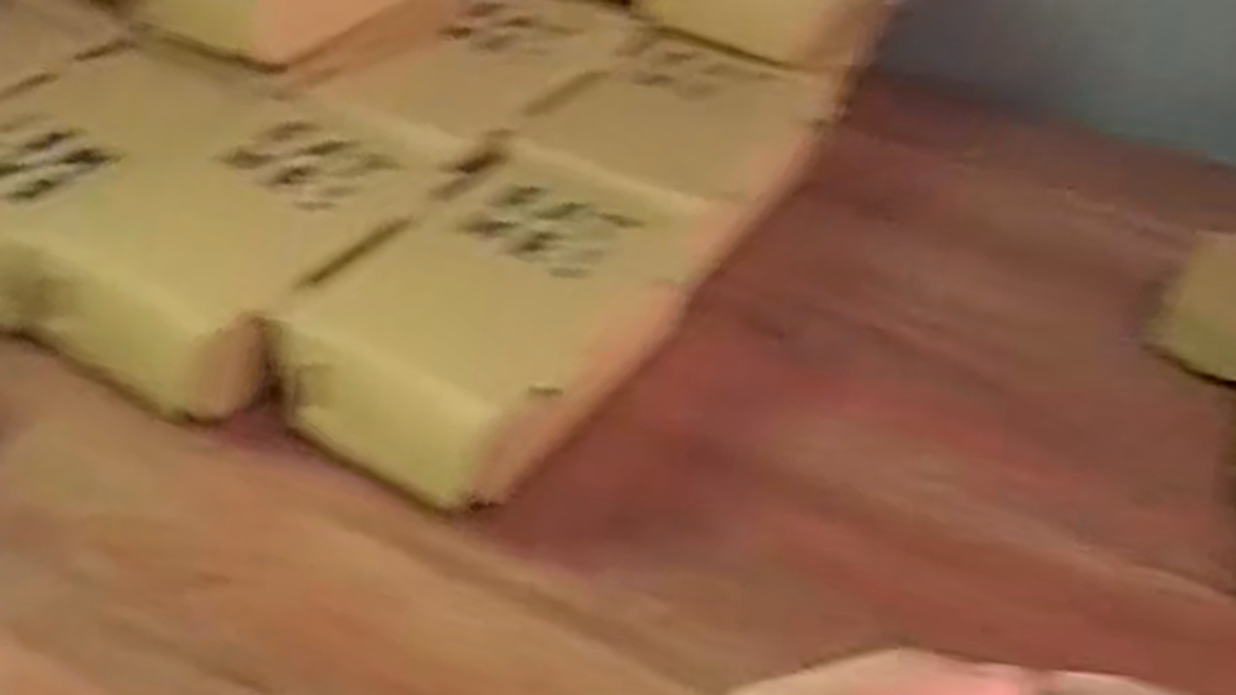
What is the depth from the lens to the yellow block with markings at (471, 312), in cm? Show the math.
Edges: (605, 186), (339, 458)
Actual size across the line of sight ≈ 13.9 cm
Size in the image = √((605 - 339)² + (458 - 186)²) = 380 px
Focal length ≈ 1390 px
Distance from the camera = focal length × actual size / size in the image = 1390 × 13.9 / 380 = 50.8 cm
